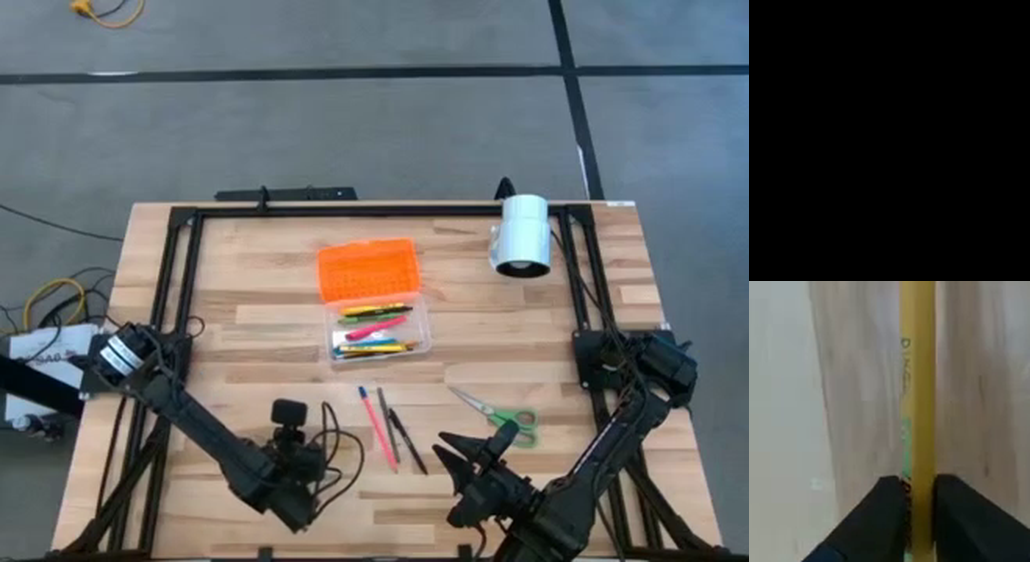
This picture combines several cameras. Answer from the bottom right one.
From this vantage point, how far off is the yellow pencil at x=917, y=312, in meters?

~0.097 m

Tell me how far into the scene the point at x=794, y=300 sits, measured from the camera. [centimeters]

~12.8 cm

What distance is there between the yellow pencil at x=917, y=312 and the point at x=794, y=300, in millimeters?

~43 mm

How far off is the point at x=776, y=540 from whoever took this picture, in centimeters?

~14.6 cm

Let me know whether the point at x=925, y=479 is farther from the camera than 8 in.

no

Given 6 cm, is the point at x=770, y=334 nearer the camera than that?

no

